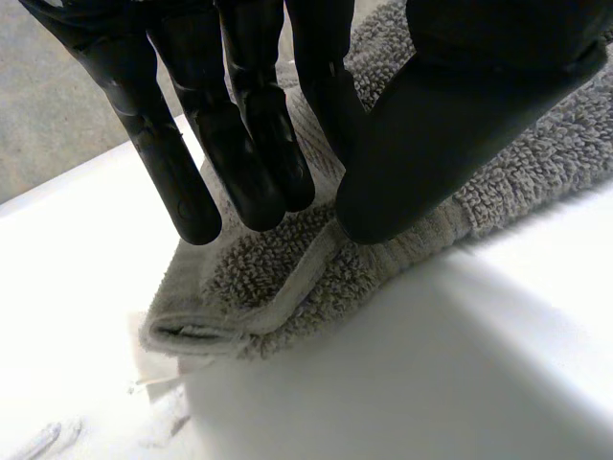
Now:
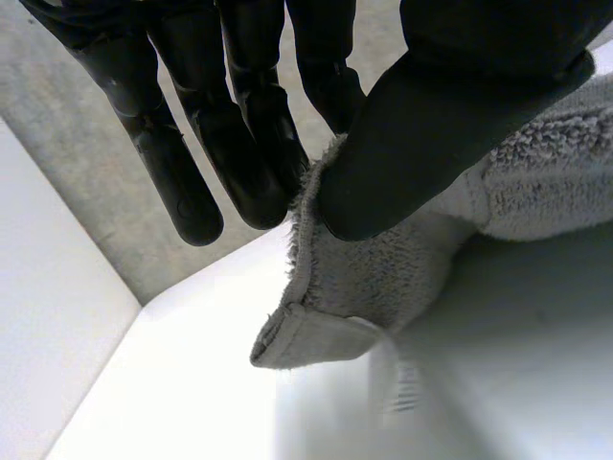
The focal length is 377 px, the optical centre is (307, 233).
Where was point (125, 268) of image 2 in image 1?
out of view
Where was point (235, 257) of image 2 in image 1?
[91, 164]
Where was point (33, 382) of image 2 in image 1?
out of view
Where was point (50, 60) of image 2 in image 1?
out of view
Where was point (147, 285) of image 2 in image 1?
out of view
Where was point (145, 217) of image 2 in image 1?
out of view
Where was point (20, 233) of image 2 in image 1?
out of view
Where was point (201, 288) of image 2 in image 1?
[43, 197]
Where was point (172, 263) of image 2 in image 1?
[11, 170]
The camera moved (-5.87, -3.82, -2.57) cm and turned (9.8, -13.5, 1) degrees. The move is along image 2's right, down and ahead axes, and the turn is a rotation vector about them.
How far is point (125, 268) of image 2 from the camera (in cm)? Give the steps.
Same point in image 1: out of view, so can't triangulate
Depth: about 67.7 cm
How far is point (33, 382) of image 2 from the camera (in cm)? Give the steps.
Same point in image 1: out of view, so can't triangulate
Depth: about 38.3 cm
